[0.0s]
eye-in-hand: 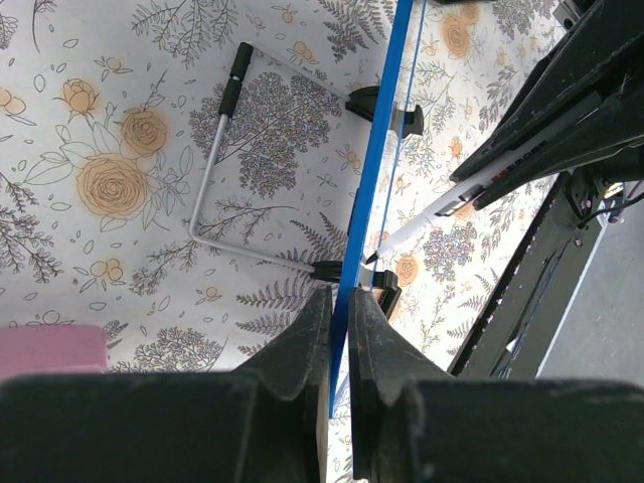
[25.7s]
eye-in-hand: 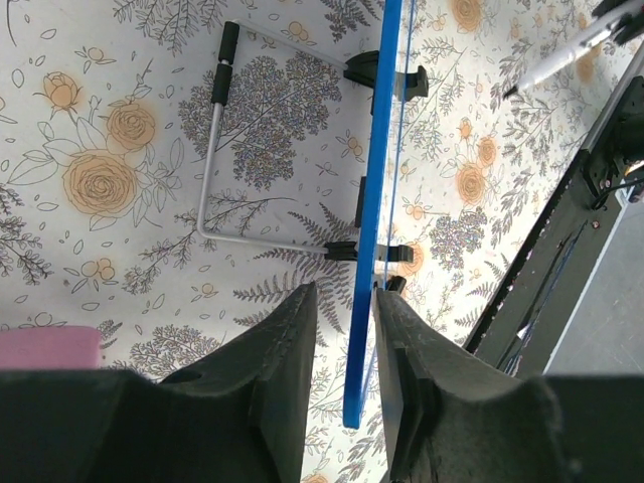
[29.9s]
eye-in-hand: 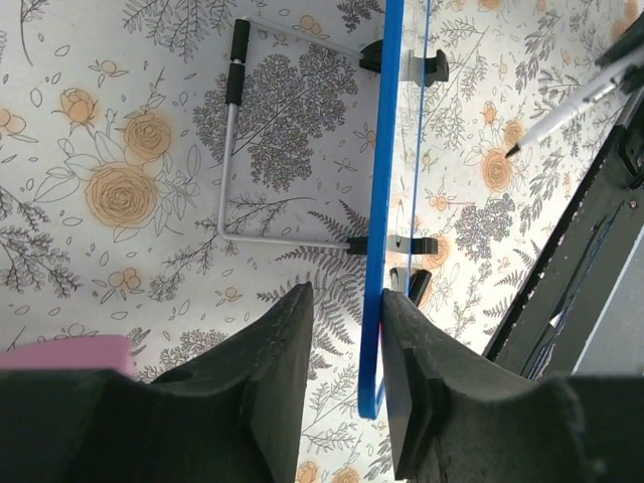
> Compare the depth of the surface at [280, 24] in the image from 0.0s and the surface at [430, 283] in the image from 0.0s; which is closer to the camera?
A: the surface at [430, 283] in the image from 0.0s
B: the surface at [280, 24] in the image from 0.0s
B
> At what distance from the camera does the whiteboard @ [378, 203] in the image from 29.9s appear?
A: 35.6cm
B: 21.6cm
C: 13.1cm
C
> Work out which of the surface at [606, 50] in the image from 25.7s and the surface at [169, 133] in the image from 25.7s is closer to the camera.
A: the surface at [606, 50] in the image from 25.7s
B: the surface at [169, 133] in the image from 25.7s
B
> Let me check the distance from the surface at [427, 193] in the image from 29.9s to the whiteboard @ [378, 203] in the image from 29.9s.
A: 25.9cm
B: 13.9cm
A
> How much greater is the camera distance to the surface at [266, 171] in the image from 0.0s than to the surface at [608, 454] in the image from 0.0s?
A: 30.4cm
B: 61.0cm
A
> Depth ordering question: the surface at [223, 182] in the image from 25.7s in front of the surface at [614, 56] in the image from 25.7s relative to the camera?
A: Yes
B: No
A
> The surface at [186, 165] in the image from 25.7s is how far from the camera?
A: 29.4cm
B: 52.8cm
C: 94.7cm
A
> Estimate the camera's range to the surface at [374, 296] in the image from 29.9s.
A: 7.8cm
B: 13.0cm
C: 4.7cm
B
